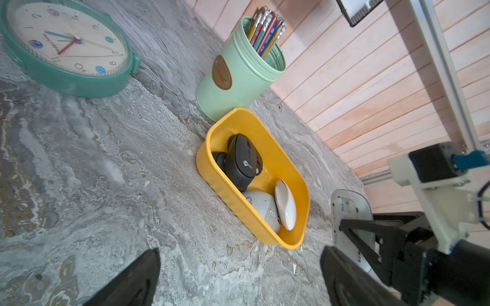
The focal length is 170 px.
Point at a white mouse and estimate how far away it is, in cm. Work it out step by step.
Pixel: (284, 200)
Opposite edges: (277, 207), (295, 202)
Size in pixels = √((295 - 277)² + (207 - 202)²) = 19 px
Physical size ≈ 3.6 cm
Depth = focal length · physical size / size in pixels = 170 · 3.6 / 19 = 32.2 cm
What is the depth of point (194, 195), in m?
0.276
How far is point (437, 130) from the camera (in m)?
0.597
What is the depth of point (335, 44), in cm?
47.9
